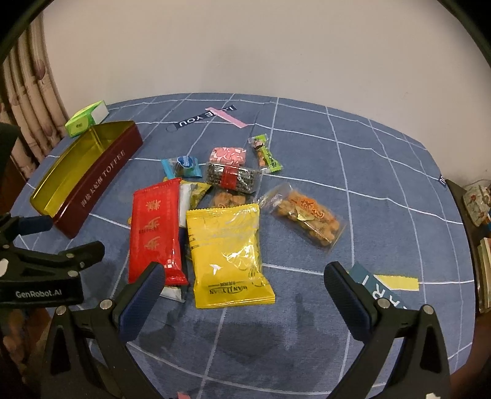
**For my lab report, what is the width of the yellow packet at [224, 236]?**
Approximately 6.0 centimeters.

**Give me the range from the camera to the yellow packet at [224, 236].**
Approximately 17.2 centimeters.

**What depth would a depth sensor at the camera report for the red packet at [154, 236]?**
Approximately 15.9 centimeters.

